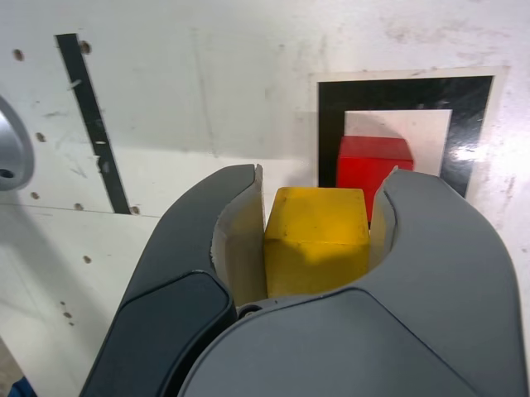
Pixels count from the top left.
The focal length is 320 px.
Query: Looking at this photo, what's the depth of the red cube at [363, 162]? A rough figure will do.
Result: 0.18 m
